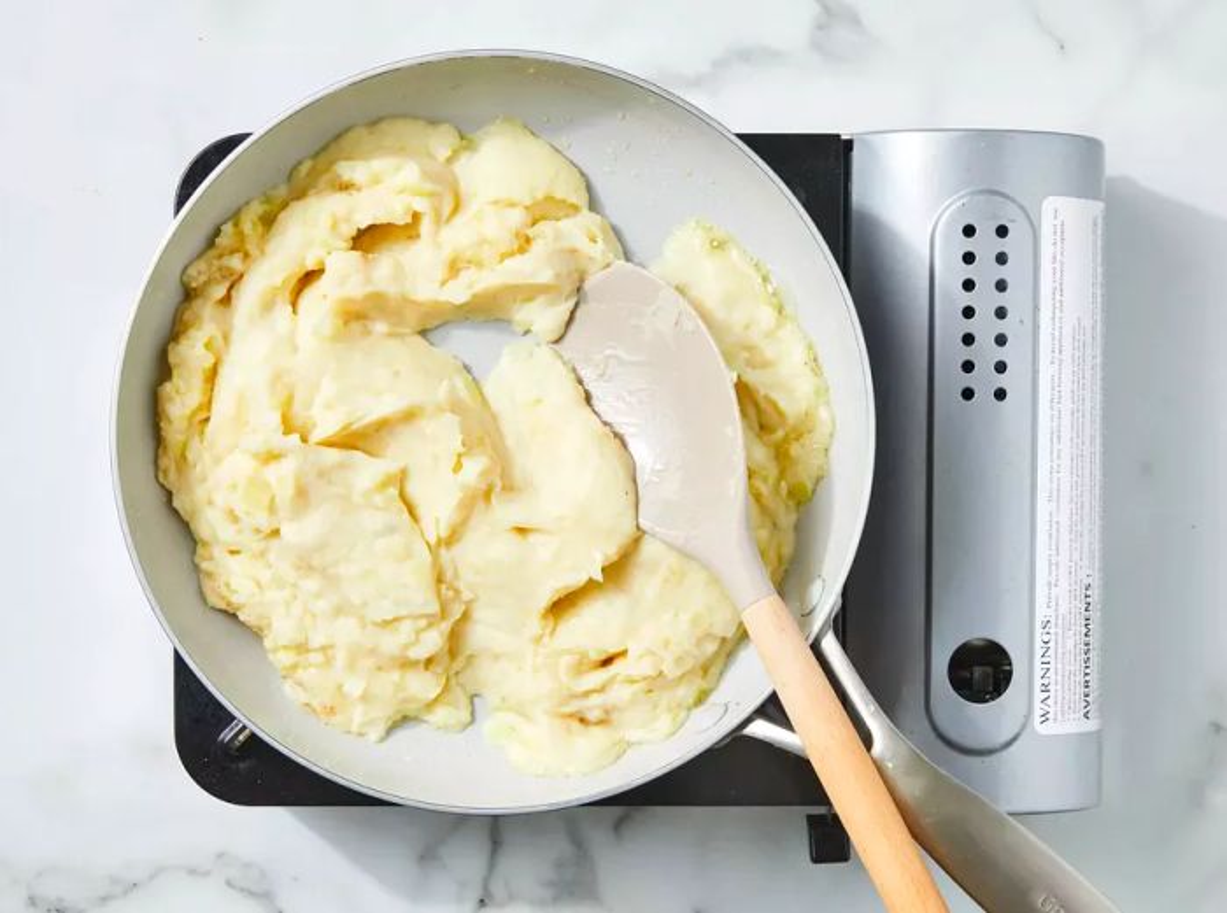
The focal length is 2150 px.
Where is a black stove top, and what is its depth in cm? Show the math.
Pixel: (684, 785)
Endpoints: (226, 801), (842, 260)
Span in pixels = sqrt((842 - 226)**2 + (801 - 260)**2) = 820 px
Physical span ~ 29.5 cm
Distance = focal length * physical span / span in pixels = 2150 * 29.5 / 820 = 77.3 cm
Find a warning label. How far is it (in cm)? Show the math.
Pixel: (1070, 465)
Endpoints: (1064, 733), (1070, 197)
Span in pixels = sqrt((1070 - 1064)**2 + (733 - 197)**2) = 536 px
Physical span ~ 19.1 cm
Distance = focal length * physical span / span in pixels = 2150 * 19.1 / 536 = 76.6 cm
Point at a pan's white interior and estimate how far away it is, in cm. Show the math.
Pixel: (645, 207)
Endpoints: (267, 738), (693, 113)
Span in pixels = sqrt((693 - 267)**2 + (738 - 113)**2) = 756 px
Physical span ~ 26.1 cm
Distance = focal length * physical span / span in pixels = 2150 * 26.1 / 756 = 74.2 cm
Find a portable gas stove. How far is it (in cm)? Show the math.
Pixel: (938, 482)
Endpoints: (616, 805), (1099, 146)
Span in pixels = sqrt((1099 - 616)**2 + (805 - 146)**2) = 817 px
Physical span ~ 29.3 cm
Distance = focal length * physical span / span in pixels = 2150 * 29.3 / 817 = 77.1 cm
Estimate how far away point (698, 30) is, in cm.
83.2
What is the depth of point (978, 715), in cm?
77.0
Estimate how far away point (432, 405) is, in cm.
73.6
